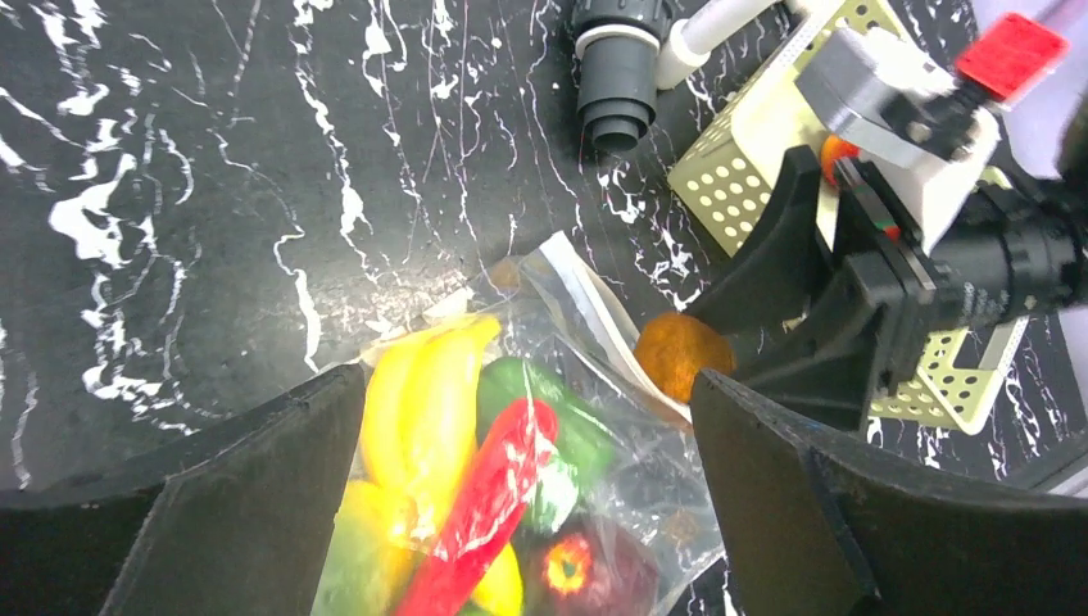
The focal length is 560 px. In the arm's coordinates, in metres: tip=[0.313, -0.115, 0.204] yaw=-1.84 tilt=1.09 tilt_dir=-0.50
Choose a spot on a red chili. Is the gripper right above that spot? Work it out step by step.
Red chili: pixel (511, 458)
Going straight down, the gripper lands at: (418, 391)
Gap right in the image ≈ 0.040 m
Gap up in the image ≈ -0.032 m
Image right, in the arm's axes = (cos(yaw), sin(yaw)) = (cos(-1.84), sin(-1.84)) = (-0.266, -0.964)
Image up, in the arm's axes = (-sin(yaw), cos(yaw)) = (0.964, -0.266)
Move = gap right × image right + gap up × image up = 0.040 × (-0.266, -0.964) + (-0.032) × (0.964, -0.266) = (-0.041, -0.030) m
Goal = tip + move = (0.313, -0.115) + (-0.041, -0.030) = (0.272, -0.145) m
Length of the move = √((-0.041)² + (-0.030)²) = 0.051 m
Lined up (within 0.02 m)? 0.051 ≥ 0.02, so no
